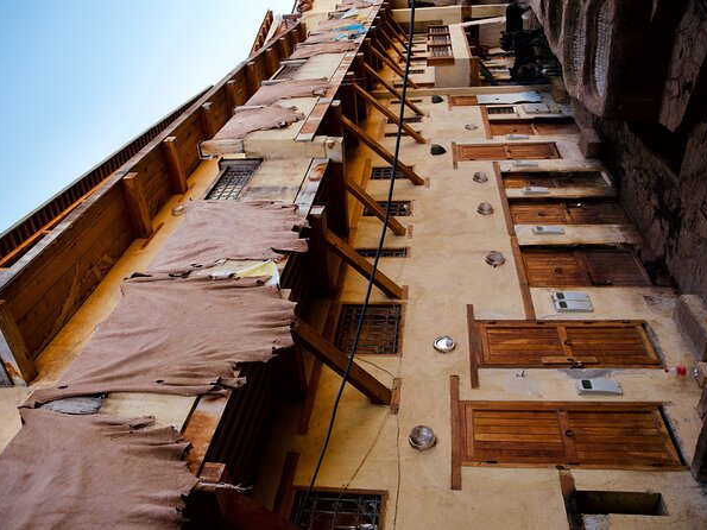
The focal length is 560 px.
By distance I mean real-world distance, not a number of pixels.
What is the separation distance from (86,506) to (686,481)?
4.16 metres

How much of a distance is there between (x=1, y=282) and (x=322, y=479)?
3182mm

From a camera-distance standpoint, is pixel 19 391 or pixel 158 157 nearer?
pixel 19 391

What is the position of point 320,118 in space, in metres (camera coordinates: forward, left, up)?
(7.66, 0.46, 2.01)

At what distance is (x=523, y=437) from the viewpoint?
476 cm

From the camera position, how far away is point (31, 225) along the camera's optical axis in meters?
8.17

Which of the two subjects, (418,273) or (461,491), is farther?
(418,273)

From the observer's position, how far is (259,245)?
16.6ft

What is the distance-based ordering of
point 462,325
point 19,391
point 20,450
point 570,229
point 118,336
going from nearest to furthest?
point 20,450
point 118,336
point 19,391
point 462,325
point 570,229

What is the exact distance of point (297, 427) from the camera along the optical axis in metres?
4.99

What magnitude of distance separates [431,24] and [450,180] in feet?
30.8

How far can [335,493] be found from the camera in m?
4.47

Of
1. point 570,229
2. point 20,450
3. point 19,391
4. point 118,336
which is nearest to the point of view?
point 20,450

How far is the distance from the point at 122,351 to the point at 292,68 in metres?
7.89

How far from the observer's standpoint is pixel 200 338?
155 inches

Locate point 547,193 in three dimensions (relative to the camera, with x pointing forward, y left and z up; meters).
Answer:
(8.09, -2.77, 1.03)

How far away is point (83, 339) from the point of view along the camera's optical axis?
5.40 metres

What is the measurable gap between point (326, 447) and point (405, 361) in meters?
1.30

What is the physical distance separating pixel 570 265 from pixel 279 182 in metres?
3.59

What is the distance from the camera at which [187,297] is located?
14.3ft

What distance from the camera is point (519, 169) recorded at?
8.73 m

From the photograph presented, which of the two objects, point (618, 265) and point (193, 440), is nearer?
point (193, 440)

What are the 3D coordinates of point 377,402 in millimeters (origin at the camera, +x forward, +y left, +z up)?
(5130, -217, -1258)
